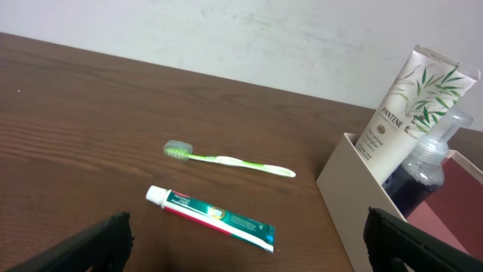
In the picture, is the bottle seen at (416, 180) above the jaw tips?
Yes.
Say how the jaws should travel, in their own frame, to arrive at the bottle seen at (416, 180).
In the end effector's own frame, reaching the bottle seen at (416, 180) takes a move of 183 mm right, 81 mm down and 139 mm forward.
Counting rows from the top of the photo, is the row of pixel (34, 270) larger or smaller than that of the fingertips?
The row number is larger for pixel (34, 270).
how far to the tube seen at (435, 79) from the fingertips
Something like 230 mm.
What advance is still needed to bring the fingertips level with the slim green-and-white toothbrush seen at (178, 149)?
Estimated 220 mm.
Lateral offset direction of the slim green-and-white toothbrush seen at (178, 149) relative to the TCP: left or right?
Left, as far as I can tell.
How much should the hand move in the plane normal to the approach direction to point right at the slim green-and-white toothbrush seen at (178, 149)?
Aligning the claw with the slim green-and-white toothbrush seen at (178, 149) in the end effector's frame takes 89 mm left and 91 mm down.
